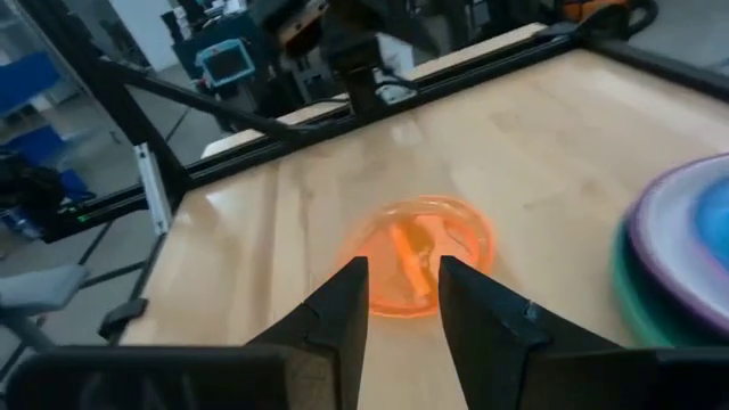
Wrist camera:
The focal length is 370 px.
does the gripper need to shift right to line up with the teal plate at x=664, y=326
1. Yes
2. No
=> 1. Yes
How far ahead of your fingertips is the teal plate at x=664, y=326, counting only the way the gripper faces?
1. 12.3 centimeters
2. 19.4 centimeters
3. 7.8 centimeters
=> 3. 7.8 centimeters
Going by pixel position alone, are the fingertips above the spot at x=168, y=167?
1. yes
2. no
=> 2. no
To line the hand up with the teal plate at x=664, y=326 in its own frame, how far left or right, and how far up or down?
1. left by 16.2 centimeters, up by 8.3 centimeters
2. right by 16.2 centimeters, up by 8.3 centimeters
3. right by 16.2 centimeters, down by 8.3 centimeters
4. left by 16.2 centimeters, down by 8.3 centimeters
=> 3. right by 16.2 centimeters, down by 8.3 centimeters
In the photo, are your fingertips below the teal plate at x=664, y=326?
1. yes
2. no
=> 2. no
